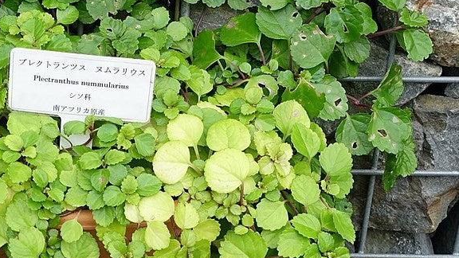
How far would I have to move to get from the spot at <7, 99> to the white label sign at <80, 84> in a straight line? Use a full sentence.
distance from the spot at <7, 99> to the white label sign at <80, 84> is roughly 64 millimeters
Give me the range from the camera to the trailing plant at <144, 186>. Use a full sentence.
The z-distance from the camera to the trailing plant at <144, 186> is 965 millimeters.
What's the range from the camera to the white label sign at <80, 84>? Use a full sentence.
From the lens, the white label sign at <80, 84> is about 1019 millimeters away.
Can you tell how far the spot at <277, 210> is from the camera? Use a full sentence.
The distance from the camera to the spot at <277, 210> is 960 millimeters.
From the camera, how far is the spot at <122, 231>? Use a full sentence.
The distance from the camera to the spot at <122, 231> is 970 millimeters.
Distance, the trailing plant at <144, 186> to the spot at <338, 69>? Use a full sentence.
The straight-line distance between the trailing plant at <144, 186> and the spot at <338, 69> is 245 millimeters.
